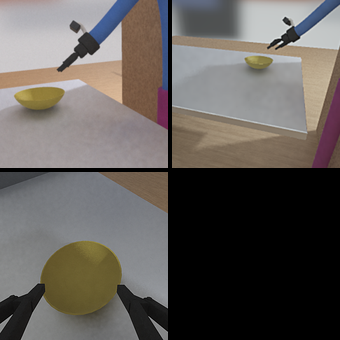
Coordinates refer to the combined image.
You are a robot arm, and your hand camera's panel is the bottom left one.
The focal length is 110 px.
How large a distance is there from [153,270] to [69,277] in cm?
19.7

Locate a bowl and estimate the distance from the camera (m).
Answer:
[81, 277], 0.278 m

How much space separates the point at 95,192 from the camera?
54.4cm

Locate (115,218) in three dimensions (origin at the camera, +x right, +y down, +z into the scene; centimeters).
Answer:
(11.1, -13.3, 40.0)

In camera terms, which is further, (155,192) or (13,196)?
(155,192)

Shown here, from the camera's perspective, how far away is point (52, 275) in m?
0.27

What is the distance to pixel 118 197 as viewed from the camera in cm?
47.9

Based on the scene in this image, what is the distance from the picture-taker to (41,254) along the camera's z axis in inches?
14.11

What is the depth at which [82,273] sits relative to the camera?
285 mm

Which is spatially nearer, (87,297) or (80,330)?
(80,330)

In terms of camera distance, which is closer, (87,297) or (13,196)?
(87,297)

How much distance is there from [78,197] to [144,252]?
414 mm

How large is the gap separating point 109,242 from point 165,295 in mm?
184

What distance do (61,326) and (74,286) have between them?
84 mm

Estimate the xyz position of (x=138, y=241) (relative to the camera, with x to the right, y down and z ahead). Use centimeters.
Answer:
(15.2, -4.2, 32.0)

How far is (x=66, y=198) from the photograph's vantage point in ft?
1.85

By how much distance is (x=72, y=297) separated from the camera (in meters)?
0.25

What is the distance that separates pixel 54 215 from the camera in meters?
0.49
